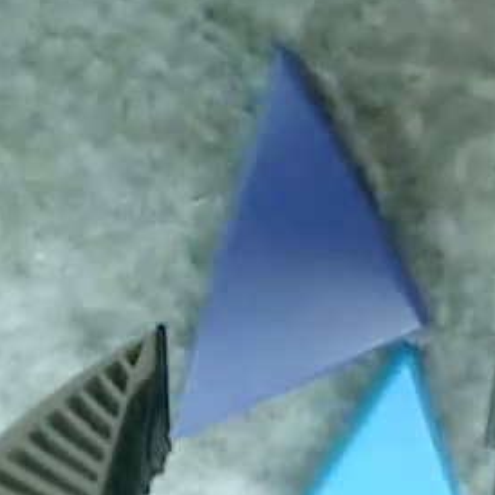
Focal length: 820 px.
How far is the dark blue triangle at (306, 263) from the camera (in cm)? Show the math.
Actual size ≈ 3.2 cm
Edge pixels: (222, 240), (417, 295)
Apparent size = √((417 − 222)² + (295 − 240)²) = 203 px
Depth = focal length × actual size / apparent size = 820 × 3.2 / 203 = 12.9 cm
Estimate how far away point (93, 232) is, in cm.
13.3
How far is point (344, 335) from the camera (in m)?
0.130
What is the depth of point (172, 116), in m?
0.126
